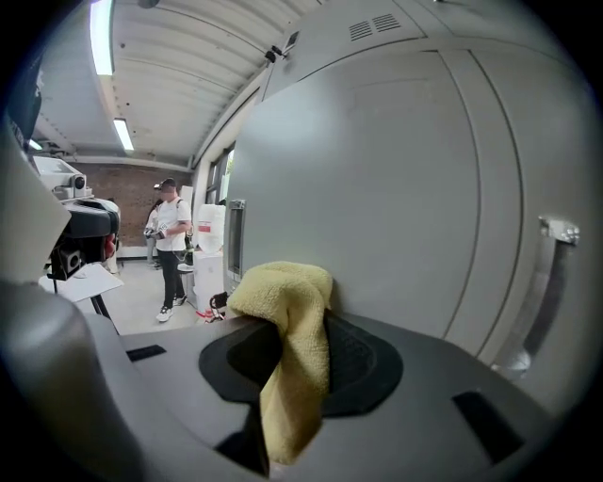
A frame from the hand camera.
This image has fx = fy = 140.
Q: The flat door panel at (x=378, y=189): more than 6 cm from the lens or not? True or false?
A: True.
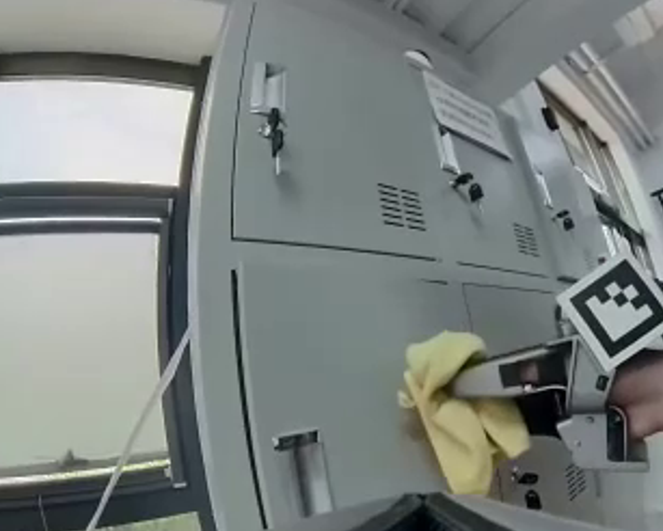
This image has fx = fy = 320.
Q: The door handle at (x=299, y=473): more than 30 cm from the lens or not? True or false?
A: False.
